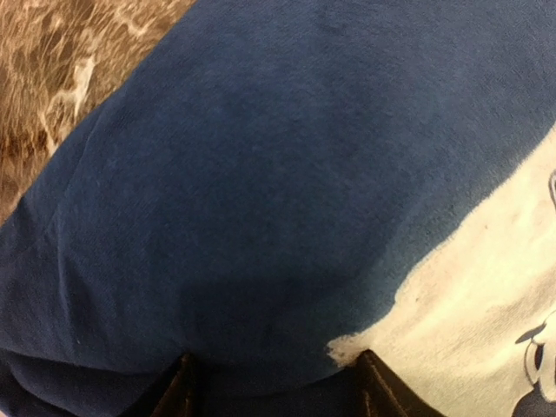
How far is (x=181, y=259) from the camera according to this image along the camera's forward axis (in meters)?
0.081

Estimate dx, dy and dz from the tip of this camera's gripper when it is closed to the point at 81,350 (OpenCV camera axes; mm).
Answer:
(-78, 2, 1)

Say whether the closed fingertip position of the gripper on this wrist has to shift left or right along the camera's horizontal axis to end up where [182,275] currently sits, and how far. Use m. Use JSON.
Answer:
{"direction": "left", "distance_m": 0.028}

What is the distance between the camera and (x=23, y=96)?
0.084 metres

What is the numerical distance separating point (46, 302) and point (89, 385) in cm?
3.9

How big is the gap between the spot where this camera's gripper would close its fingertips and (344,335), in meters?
0.029

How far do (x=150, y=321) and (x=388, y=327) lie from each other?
0.074 m

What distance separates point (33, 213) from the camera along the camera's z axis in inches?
3.58

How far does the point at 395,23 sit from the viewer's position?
2.50 inches

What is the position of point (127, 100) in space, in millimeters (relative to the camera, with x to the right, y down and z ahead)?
(-42, -32, 76)

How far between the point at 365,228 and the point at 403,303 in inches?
1.04

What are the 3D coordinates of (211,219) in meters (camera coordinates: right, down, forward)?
(-0.016, 0.003, 0.079)

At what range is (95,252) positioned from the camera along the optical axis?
85 mm

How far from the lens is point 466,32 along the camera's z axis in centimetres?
6.0

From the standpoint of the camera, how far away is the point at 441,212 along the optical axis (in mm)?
71

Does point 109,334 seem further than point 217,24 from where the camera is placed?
Yes

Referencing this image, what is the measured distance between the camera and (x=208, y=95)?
0.073 metres

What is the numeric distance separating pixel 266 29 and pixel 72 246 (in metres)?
0.091

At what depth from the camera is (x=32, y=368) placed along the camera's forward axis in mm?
98

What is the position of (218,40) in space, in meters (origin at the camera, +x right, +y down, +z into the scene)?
(-0.014, -0.045, 0.070)

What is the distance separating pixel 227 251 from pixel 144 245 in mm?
26

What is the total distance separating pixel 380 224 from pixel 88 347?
0.113 meters
